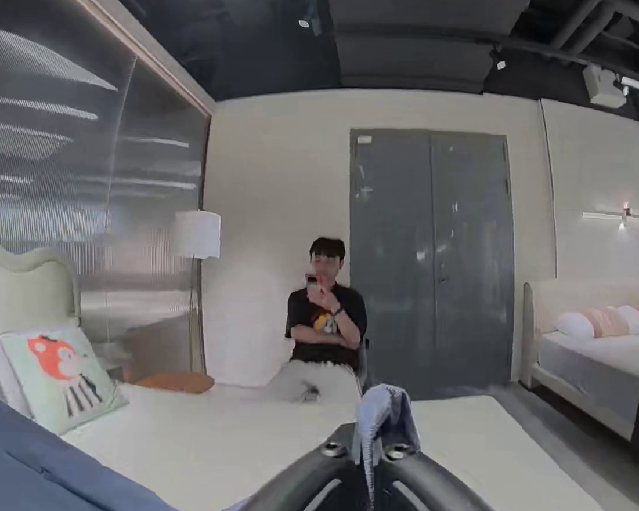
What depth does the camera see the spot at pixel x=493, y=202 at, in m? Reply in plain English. The spot at pixel x=493, y=202 lies at roughly 2.61 metres from the camera.
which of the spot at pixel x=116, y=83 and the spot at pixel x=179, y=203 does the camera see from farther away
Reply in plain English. As for the spot at pixel x=116, y=83 and the spot at pixel x=179, y=203, the farther away is the spot at pixel x=179, y=203.
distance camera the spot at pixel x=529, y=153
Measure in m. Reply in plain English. From where the picture was taken, the spot at pixel x=529, y=153 is about 2.57 metres away.
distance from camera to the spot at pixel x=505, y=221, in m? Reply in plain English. The distance from the camera to the spot at pixel x=505, y=221 is 2.58 metres.
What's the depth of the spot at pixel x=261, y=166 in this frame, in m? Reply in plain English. The spot at pixel x=261, y=166 is at a depth of 2.95 metres.
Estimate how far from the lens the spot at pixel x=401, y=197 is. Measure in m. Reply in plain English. Relative to the camera, the spot at pixel x=401, y=197 sits at a depth of 2.74 metres.
